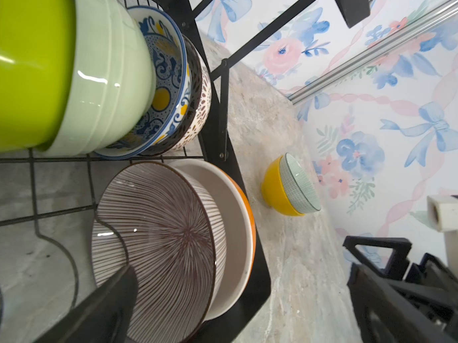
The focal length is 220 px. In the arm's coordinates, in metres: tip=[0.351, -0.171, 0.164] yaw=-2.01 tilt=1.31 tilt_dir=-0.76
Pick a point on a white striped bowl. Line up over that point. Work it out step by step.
White striped bowl: pixel (165, 248)
Where the gripper would land: (96, 304)
Offset right in the image ≈ 0.021 m
Offset up in the image ≈ 0.034 m
Image right, in the arm's axes = (cos(yaw), sin(yaw)) = (cos(-2.01), sin(-2.01)) = (-0.425, -0.905)
Image up, in the arm's axes = (-sin(yaw), cos(yaw)) = (0.905, -0.425)
Move = offset right × image right + offset up × image up = 0.021 × (-0.425, -0.905) + 0.034 × (0.905, -0.425) = (0.022, -0.033) m
Goal = tip + move = (0.351, -0.171) + (0.022, -0.033) = (0.373, -0.204) m
Length of the move = √(0.022² + (-0.033)²) = 0.040 m
Lined up before moving (within 0.02 m)? 0.040 ≥ 0.02, so no
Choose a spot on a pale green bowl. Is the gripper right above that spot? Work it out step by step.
Pale green bowl: pixel (106, 75)
Where the gripper would land: (96, 304)
Offset right in the image ≈ -0.075 m, after correcting for the viewing angle (in raw pixels, the point is right of the landing spot)
Offset up in the image ≈ 0.083 m
Image right, in the arm's axes = (cos(yaw), sin(yaw)) = (cos(-2.01), sin(-2.01)) = (-0.425, -0.905)
Image up, in the arm's axes = (-sin(yaw), cos(yaw)) = (0.905, -0.425)
Move = offset right × image right + offset up × image up = -0.075 × (-0.425, -0.905) + 0.083 × (0.905, -0.425) = (0.107, 0.033) m
Goal = tip + move = (0.351, -0.171) + (0.107, 0.033) = (0.458, -0.138) m
Length of the move = √(0.107² + 0.033²) = 0.112 m
Lined up (within 0.02 m)? 0.112 ≥ 0.02, so no
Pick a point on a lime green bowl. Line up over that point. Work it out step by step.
Lime green bowl: pixel (13, 47)
Where the gripper would land: (96, 304)
Offset right in the image ≈ -0.107 m
Offset up in the image ≈ 0.067 m
Image right, in the arm's axes = (cos(yaw), sin(yaw)) = (cos(-2.01), sin(-2.01)) = (-0.425, -0.905)
Image up, in the arm's axes = (-sin(yaw), cos(yaw)) = (0.905, -0.425)
Move = offset right × image right + offset up × image up = -0.107 × (-0.425, -0.905) + 0.067 × (0.905, -0.425) = (0.106, 0.068) m
Goal = tip + move = (0.351, -0.171) + (0.106, 0.068) = (0.457, -0.103) m
Length of the move = √(0.106² + 0.068²) = 0.126 m
Lined up before moving (within 0.02 m)? 0.126 ≥ 0.02, so no
